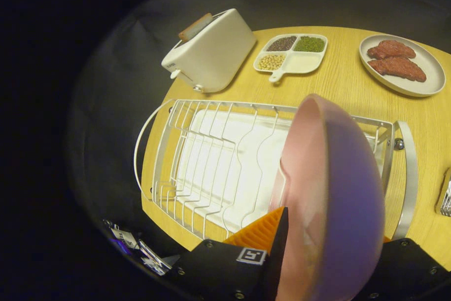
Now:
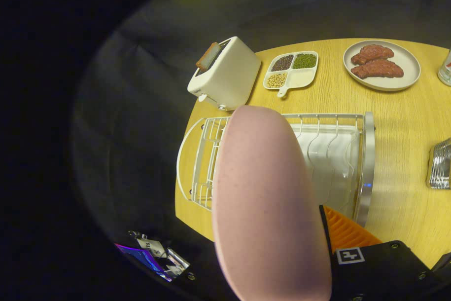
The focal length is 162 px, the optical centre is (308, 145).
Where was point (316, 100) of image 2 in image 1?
[318, 92]
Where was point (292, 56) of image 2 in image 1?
[294, 38]
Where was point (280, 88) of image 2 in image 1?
[273, 71]
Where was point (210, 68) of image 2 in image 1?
[191, 39]
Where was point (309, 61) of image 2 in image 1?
[316, 45]
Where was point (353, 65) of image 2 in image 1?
[369, 58]
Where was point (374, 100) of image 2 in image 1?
[392, 104]
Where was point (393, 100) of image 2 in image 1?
[413, 108]
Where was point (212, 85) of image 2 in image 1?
[189, 59]
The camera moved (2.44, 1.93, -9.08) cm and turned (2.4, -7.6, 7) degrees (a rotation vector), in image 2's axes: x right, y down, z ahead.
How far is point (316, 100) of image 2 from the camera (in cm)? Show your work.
In image 1: (318, 92)
Lens distortion: too large to triangulate
Depth: about 37.9 cm
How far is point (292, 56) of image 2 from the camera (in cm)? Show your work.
In image 1: (294, 38)
Lens distortion: too large to triangulate
Depth: about 43.7 cm
